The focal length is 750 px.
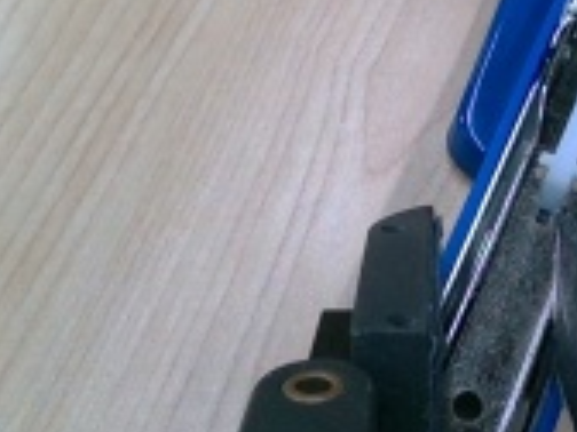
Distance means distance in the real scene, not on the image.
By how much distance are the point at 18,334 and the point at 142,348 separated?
0.025 metres

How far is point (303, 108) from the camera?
16.6cm

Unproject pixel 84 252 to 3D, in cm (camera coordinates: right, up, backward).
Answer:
(-4.0, -0.8, -16.0)

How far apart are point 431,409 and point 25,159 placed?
122mm

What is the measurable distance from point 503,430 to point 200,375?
0.069 m

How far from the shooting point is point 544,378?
0.096 m

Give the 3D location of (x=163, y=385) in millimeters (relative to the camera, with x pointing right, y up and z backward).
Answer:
(-23, -32, -146)

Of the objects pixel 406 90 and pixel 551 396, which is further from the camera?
pixel 406 90

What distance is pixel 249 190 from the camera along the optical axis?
0.524ft

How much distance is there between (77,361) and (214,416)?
0.029 m

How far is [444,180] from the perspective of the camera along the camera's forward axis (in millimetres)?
153

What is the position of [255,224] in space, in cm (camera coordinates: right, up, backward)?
(-0.6, -0.2, -15.7)

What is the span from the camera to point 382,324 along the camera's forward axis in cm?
7.7

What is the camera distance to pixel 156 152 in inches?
6.57

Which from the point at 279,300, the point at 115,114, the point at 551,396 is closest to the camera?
the point at 551,396

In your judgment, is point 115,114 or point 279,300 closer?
point 279,300

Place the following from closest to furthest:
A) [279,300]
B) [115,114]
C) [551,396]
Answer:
[551,396], [279,300], [115,114]

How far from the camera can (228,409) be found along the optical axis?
14.2 cm

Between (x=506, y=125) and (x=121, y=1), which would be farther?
(x=121, y=1)

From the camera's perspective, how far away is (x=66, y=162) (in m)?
0.169

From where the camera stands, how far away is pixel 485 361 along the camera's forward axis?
96 millimetres

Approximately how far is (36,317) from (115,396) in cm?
2.3

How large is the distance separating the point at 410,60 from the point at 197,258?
0.209 feet
